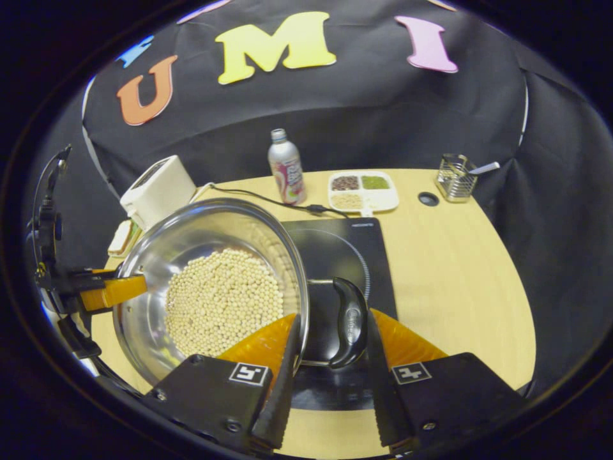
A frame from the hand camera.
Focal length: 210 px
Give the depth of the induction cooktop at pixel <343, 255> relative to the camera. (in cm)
Looks like 30.4 centimeters.
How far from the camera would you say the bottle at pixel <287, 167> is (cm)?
That's 40.0 centimeters.
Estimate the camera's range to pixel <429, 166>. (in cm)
The camera is 59.5 centimeters from pixel <429, 166>.
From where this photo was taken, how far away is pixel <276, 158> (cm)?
Estimated at 38.7 centimeters.
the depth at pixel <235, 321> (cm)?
I'd say 18.6 centimeters.
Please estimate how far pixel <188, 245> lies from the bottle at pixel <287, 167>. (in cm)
Around 25.6 centimeters.
